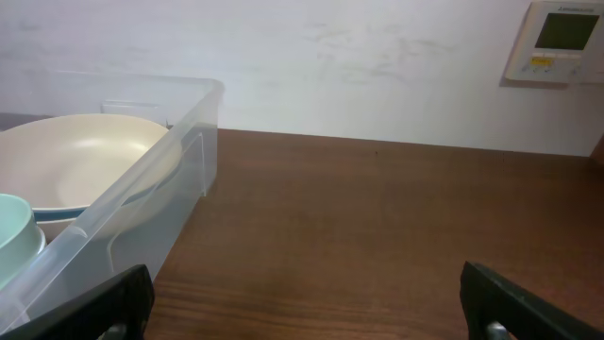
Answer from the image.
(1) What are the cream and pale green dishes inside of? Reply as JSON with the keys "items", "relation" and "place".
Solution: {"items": ["cream dish", "pale green dish"], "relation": "in", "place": "clear plastic bin"}
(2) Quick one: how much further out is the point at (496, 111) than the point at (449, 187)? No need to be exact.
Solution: 95 millimeters
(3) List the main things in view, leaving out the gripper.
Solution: Clear plastic bin, cream and pale green dishware, brown wooden table, white wall, wall-mounted control panel
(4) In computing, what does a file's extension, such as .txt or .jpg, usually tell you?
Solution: It usually indicates the file's format, which helps the computer choose a program to open it.
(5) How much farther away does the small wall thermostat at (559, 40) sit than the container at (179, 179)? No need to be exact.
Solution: 187 millimeters
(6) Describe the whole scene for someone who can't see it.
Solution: A dark brown wooden surface stretches back to a plain white wall, and most of it is empty. On the left is a clear plastic bin holding cream and pale green dishware, and a white control panel with a dark screen is mounted on the wall at the upper right. The dark tips of a gripper show at the bottom corners.
